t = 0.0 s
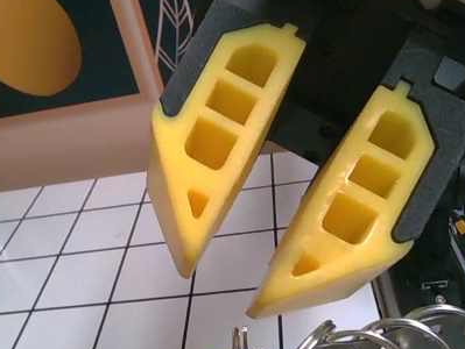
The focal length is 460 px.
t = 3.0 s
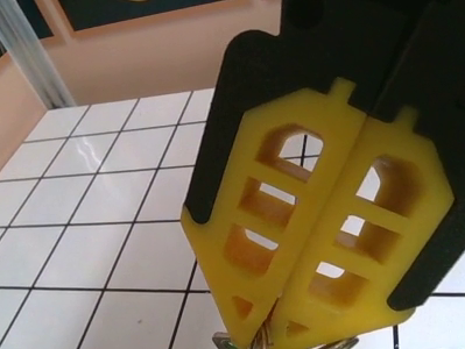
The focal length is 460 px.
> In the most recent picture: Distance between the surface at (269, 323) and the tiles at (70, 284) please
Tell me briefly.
46.8cm or so.
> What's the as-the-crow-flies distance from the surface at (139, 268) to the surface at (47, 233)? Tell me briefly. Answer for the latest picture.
Looks like 16.9cm.
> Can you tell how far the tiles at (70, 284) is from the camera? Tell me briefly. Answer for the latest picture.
Around 51.5cm.
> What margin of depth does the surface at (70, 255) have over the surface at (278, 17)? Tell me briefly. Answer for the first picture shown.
I'd say 50.0cm.
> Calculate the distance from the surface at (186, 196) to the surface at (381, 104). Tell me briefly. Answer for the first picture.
Best guess: 5.4cm.
